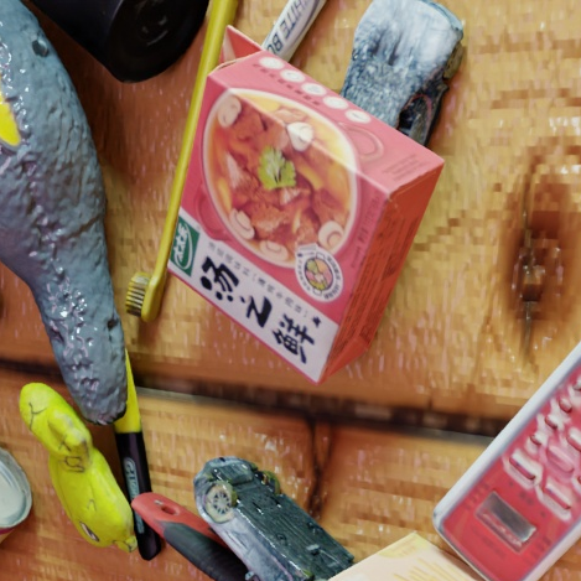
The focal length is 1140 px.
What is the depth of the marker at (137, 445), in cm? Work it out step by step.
Edge pixels: (126, 355), (158, 554)
Real size across the line of sight ≈ 11.3 cm
Apparent size = √((158 - 126)² + (554 - 355)²) = 202 px
Depth = focal length × real size / apparent size = 1140 × 11.3 / 202 = 63.8 cm
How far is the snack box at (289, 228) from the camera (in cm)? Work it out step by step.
Edge pixels: (191, 149), (401, 274)
Real size across the line of sight ≈ 11.2 cm
Apparent size = √((401 - 191)² + (274 - 149)²) = 244 px
Depth = focal length × real size / apparent size = 1140 × 11.2 / 244 = 52.3 cm
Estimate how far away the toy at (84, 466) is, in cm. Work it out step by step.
Edge pixels: (33, 382), (122, 550)
Real size across the line of sight ≈ 10.7 cm
Apparent size = √((122 - 33)² + (550 - 382)²) = 190 px
Depth = focal length × real size / apparent size = 1140 × 10.7 / 190 = 64.2 cm
